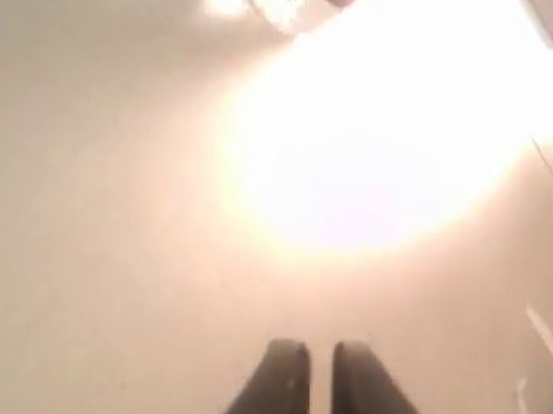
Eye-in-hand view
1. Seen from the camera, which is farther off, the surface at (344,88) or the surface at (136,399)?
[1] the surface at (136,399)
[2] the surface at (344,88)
[2] the surface at (344,88)
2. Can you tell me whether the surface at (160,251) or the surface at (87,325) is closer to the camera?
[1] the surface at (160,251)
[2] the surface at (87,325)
[2] the surface at (87,325)
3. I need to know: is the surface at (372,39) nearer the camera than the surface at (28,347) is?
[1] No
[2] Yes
[1] No
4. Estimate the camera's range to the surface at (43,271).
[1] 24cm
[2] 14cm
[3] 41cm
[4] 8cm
[1] 24cm
